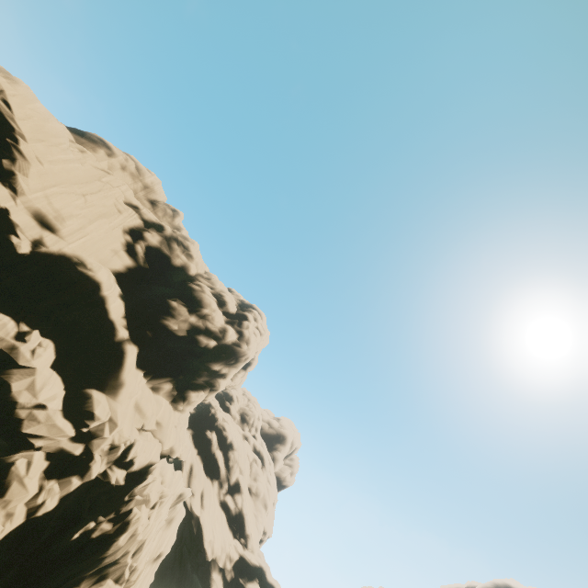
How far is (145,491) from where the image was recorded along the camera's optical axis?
64.1 feet

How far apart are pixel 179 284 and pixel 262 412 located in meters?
55.0

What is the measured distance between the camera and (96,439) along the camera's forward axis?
61.2 ft

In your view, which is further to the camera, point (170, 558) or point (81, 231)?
point (170, 558)

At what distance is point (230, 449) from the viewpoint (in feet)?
153

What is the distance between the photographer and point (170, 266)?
110 feet

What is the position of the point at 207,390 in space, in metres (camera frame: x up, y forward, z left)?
(-9.97, 30.23, 8.93)

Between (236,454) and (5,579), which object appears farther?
(236,454)

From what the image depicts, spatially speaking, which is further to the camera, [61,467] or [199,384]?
[199,384]

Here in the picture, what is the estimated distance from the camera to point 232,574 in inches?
1353

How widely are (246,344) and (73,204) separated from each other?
20.5 meters

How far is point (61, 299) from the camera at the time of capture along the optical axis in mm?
21438

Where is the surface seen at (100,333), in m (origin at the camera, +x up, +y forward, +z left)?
(-3.00, 22.59, 14.86)

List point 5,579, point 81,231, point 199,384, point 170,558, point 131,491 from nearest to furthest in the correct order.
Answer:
1. point 5,579
2. point 131,491
3. point 81,231
4. point 199,384
5. point 170,558

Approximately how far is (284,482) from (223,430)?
40.9 meters

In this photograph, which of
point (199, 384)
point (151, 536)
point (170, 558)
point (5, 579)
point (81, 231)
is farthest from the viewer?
point (170, 558)

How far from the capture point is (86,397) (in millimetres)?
19828

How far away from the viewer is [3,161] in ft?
63.8

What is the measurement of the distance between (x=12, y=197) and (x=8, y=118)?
5.28m

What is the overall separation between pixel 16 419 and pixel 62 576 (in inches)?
356

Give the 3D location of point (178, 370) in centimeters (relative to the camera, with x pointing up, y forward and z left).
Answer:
(-727, 2786, 1093)

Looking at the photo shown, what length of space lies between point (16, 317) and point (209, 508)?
31784 millimetres

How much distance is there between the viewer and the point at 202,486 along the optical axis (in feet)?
127
